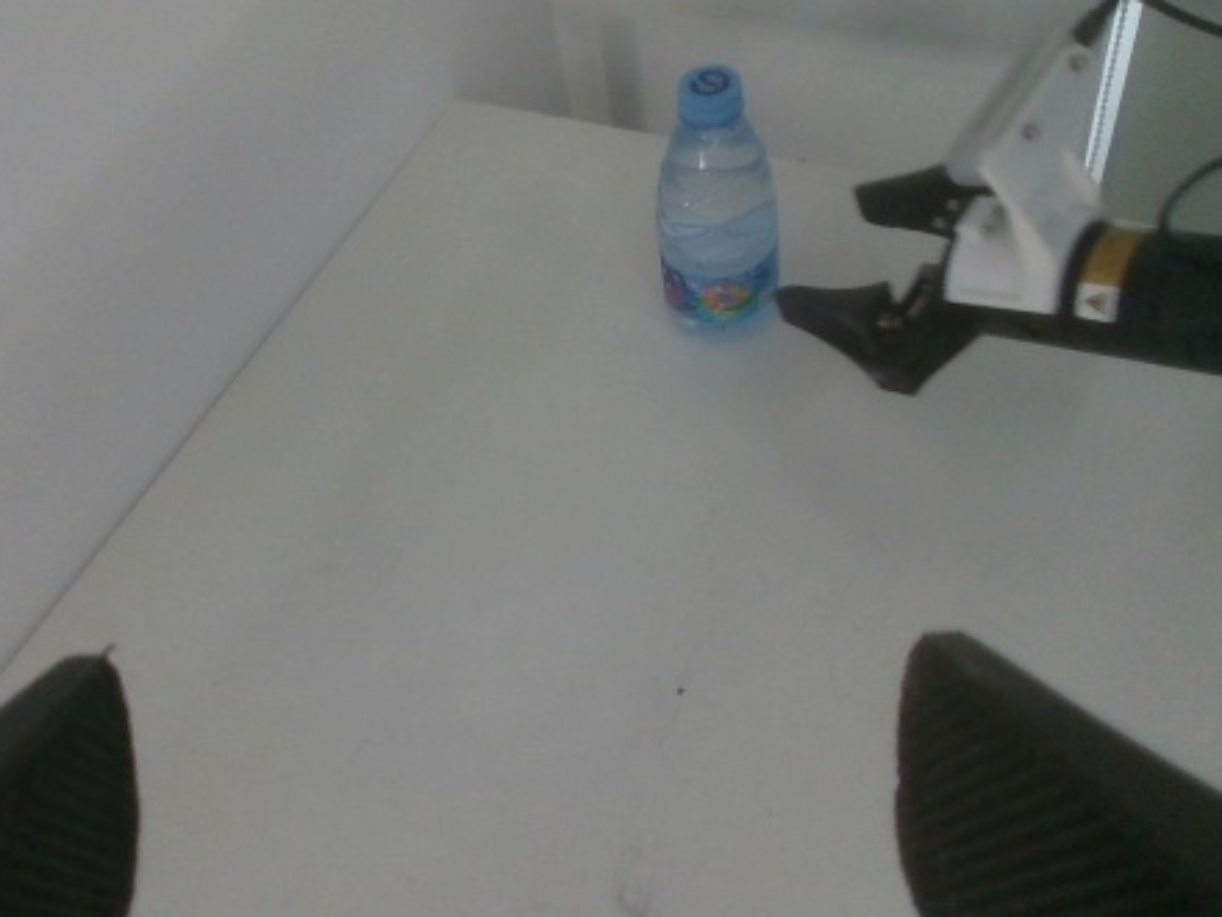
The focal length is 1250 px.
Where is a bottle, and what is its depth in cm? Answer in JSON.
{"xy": [715, 182], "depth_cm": 62.3}
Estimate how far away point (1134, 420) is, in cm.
63.5
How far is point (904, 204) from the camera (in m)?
0.63
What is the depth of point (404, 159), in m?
0.89
